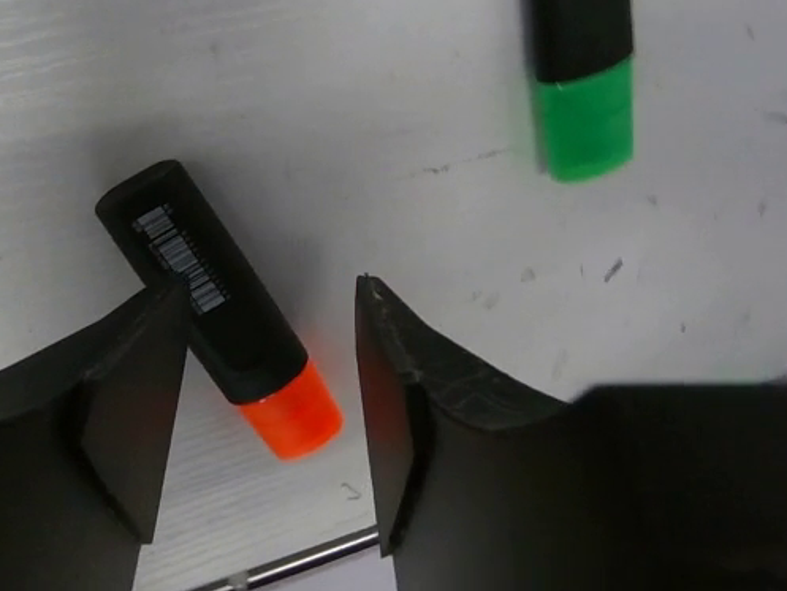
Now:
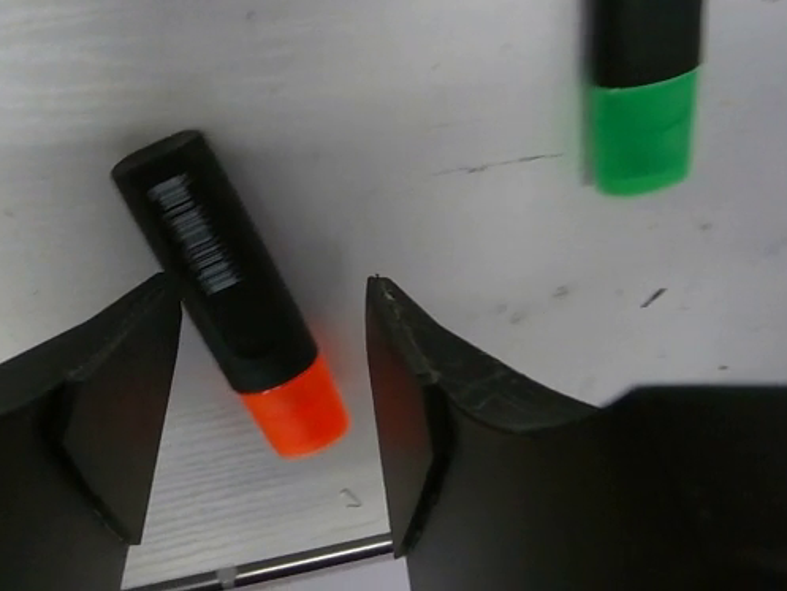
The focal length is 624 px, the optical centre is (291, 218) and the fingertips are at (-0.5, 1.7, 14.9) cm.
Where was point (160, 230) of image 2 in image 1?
[148, 258]
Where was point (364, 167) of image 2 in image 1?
[335, 174]
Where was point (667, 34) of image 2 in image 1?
[600, 27]
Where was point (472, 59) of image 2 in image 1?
[426, 66]
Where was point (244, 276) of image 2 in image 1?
[231, 293]
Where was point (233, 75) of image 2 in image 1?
[203, 103]
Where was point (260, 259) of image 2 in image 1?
[245, 276]
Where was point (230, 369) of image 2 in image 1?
[225, 382]
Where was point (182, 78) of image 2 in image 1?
[155, 111]
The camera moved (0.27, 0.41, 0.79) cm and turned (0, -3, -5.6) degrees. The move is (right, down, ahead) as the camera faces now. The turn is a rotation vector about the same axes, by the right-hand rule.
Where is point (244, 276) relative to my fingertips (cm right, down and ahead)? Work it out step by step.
In image 1: (231, 293)
Lens distortion: small
Corrected for the turn = (231, 293) rotated by (0, 3, 5.6) degrees = (257, 288)
Disparity in x = 257 - 244 = 13 px
Pixels from centre = 257 - 291 = -34 px
Depth = (focal length × move right - pixels from centre × move ahead) / disparity = (624 × 0.27 - (-34) × 0.79) / 13 = (168.48 - (-26.86)) / 13 = 195.34 / 13 = 15.0 cm
Right of the camera = (x - centre x) × depth / focal length = (244 - 291) × 15.0 / 624 = -1.1 cm
Down from the camera = (y - centre y) × depth / focal length = (276 - 218) × 15.0 / 624 = 1.4 cm
Offset = (right, down, depth) - fingertips = (-1.1, 1.4, 15.0) - (-0.5, 1.7, 14.9) = (-0.6, -0.3, 0.1) cm
Between the fingers? yes
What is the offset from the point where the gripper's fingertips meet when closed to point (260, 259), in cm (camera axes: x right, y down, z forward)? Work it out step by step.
In image 1: (245, 276)
Lens distortion: small
Corrected for the turn = (245, 276) rotated by (0, 3, 5.6) degrees = (272, 273)
Disparity in y = 273 - 259 = 14 px
Pixels from centre = 273 - 218 = 55 px
Depth = (focal length × move down - pixels from centre × move ahead) / disparity = (624 × 0.41 - 55 × 0.79) / 14 = (255.84 - 43.45) / 14 = 212.39 / 14 = 15.2 cm
Right of the camera = (x - centre x) × depth / focal length = (260 - 291) × 15.2 / 624 = -0.8 cm
Down from the camera = (y - centre y) × depth / focal length = (259 - 218) × 15.2 / 624 = 1.0 cm
Offset = (right, down, depth) - fingertips = (-0.8, 1.0, 15.2) - (-0.5, 1.7, 14.9) = (-0.3, -0.7, 0.3) cm
Between the fingers? maybe
